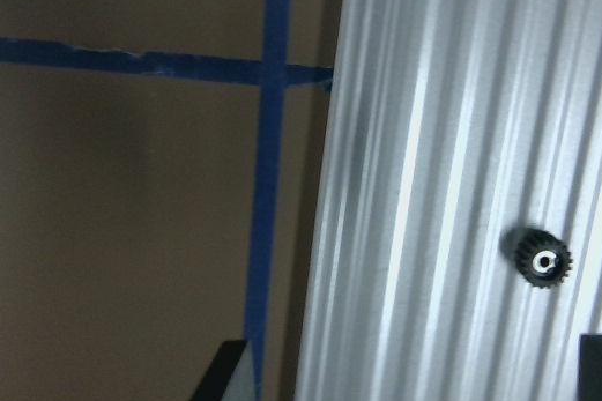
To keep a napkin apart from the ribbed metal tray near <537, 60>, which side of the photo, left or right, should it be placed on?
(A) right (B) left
(B)

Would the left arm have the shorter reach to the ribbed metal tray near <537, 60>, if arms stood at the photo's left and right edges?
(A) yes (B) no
(B)

